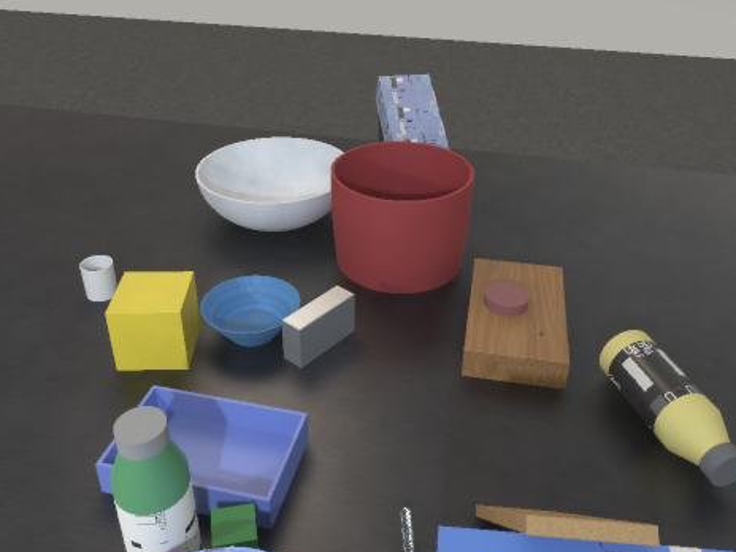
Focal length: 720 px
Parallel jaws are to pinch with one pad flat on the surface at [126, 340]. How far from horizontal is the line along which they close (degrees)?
0 degrees.
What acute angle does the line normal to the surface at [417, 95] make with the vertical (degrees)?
27 degrees.
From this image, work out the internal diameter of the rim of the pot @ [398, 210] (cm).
14.2 cm.
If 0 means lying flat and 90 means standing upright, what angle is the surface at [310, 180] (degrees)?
43 degrees.
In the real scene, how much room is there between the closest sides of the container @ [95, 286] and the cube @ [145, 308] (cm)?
5.9 cm.
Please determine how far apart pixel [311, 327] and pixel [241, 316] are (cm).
9.7 cm.
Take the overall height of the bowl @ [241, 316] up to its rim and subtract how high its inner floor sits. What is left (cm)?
2.7 cm.
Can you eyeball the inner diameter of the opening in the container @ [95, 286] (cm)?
2.9 cm.
